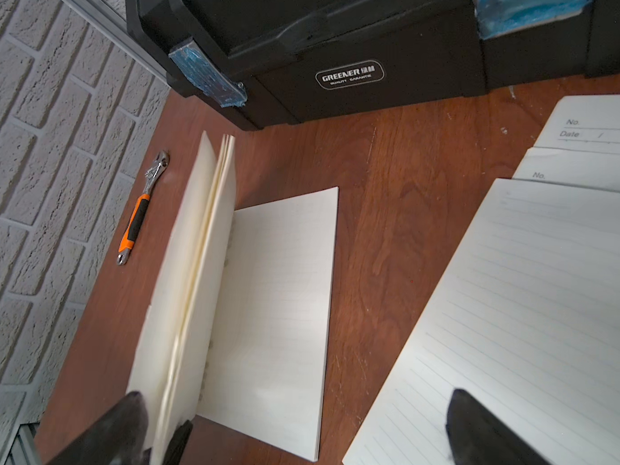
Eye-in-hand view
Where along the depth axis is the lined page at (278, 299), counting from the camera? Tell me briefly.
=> Close to 282 millimeters.
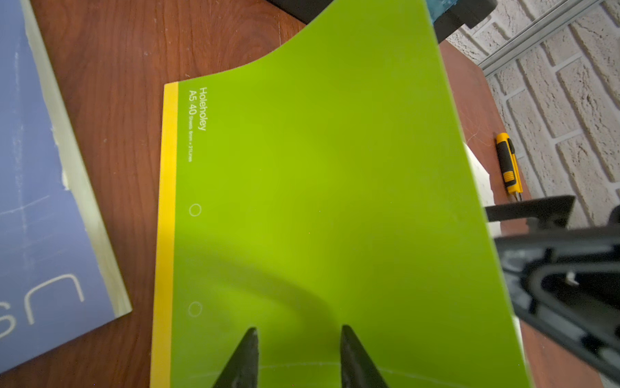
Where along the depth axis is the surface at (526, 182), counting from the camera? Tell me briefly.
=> Close to 581 millimeters.
